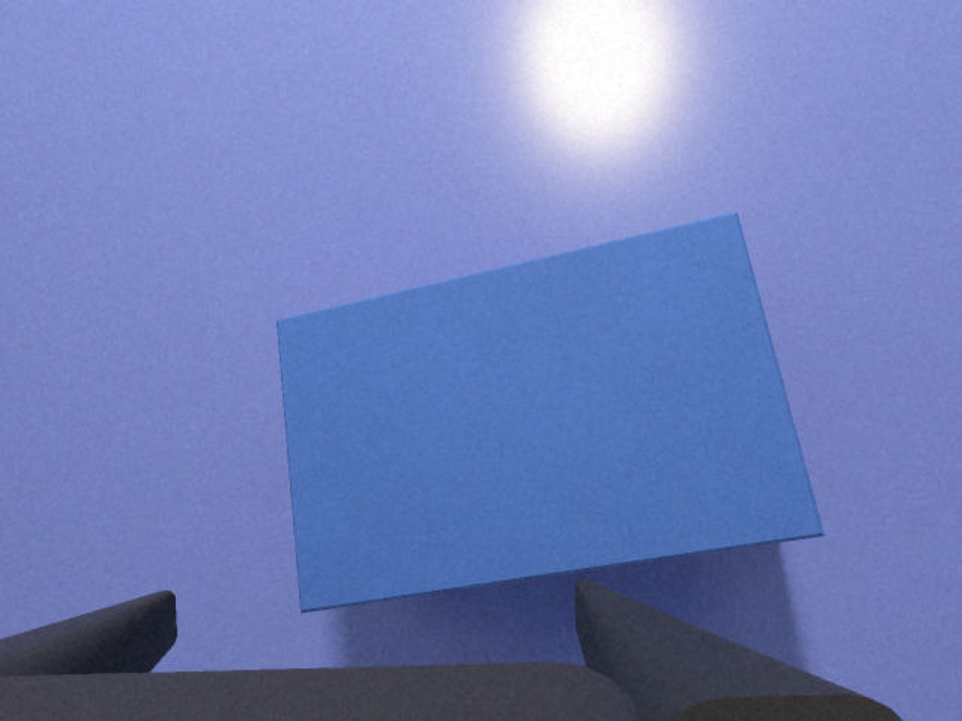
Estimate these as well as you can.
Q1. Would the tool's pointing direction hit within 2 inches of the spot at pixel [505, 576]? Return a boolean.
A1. True

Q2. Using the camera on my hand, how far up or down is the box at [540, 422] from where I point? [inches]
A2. Around 1.6 inches up, I think.

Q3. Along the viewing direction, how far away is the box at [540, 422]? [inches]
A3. The depth is 6.9 inches.

